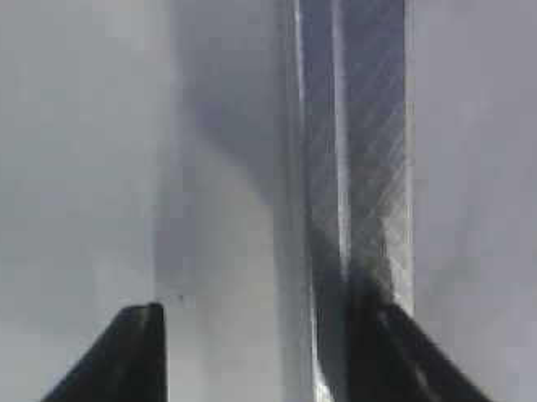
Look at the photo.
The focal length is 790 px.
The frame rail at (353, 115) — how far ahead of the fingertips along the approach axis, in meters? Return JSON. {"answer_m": 0.011}
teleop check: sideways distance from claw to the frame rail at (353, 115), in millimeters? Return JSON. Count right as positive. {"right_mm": 13}
